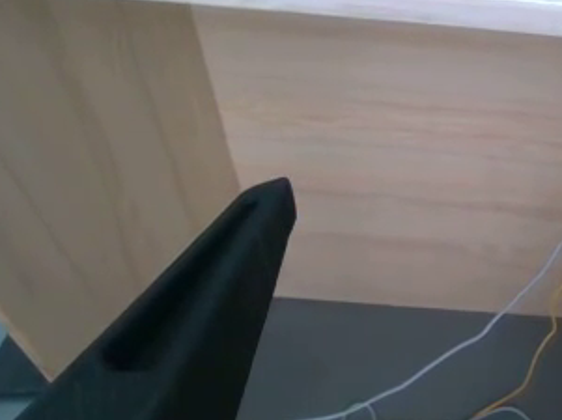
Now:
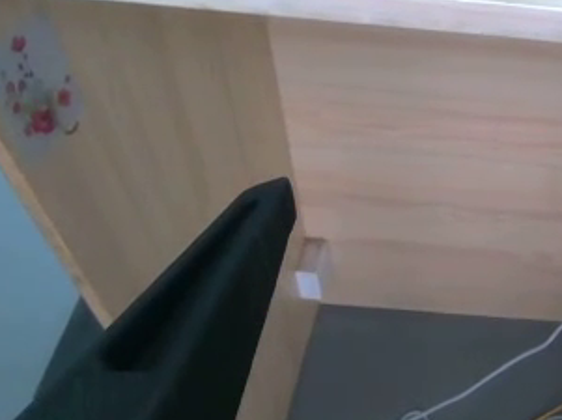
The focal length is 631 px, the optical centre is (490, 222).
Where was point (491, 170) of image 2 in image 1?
[428, 161]
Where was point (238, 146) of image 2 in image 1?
[157, 136]
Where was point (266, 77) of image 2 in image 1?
[191, 68]
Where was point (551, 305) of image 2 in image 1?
[495, 296]
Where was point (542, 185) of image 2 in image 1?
[479, 176]
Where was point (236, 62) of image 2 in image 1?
[152, 52]
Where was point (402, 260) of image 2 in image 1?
[348, 252]
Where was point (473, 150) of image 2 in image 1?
[407, 141]
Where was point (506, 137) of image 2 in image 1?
[439, 127]
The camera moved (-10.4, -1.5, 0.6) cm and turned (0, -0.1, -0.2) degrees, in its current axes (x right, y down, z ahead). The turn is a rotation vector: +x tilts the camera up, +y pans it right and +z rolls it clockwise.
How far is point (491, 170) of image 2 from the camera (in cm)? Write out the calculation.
Match in image 1: (428, 161)
Lens distortion: small
With the camera's turn undone = (428, 161) rotated by (0, 0.1, 0.2) degrees = (429, 161)
Shift in x = 429 - 491 = -62 px
Pixels from centre = 429 - 490 = -61 px
Depth = (focal length · move right - pixels from centre · move ahead) / shift = (631 · (-10.4) - (-61) · 0.6) / (-62) = (-6562.4 - (-36.6)) / (-62) = -6525.8 / (-62) = 105.3 cm
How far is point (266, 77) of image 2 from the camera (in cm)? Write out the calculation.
Match in image 1: (191, 68)
Lens distortion: small
With the camera's turn undone = (191, 68) rotated by (0, 0.1, 0.2) degrees = (193, 67)
Shift in x = 193 - 266 = -73 px
Pixels from centre = 193 - 490 = -297 px
Depth = (focal length · move right - pixels from centre · move ahead) / shift = (631 · (-10.4) - (-297) · 0.6) / (-73) = (-6562.4 - (-178.2)) / (-73) = -6384.2 / (-73) = 87.5 cm
